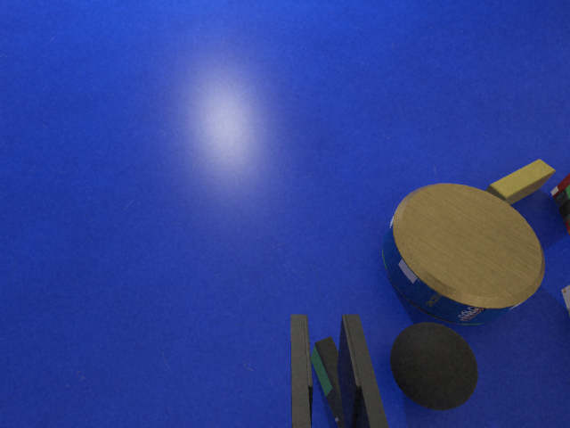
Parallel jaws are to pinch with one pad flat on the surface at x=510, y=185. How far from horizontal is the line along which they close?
about 90 deg
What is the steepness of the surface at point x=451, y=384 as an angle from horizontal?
about 37 deg
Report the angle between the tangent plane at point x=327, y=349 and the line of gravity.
about 90 deg
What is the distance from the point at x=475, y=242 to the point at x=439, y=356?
about 73 millimeters
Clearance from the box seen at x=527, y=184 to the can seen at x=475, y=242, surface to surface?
about 15 millimeters
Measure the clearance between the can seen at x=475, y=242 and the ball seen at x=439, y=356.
about 13 millimeters
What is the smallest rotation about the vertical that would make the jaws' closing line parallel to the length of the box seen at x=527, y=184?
about 29 deg
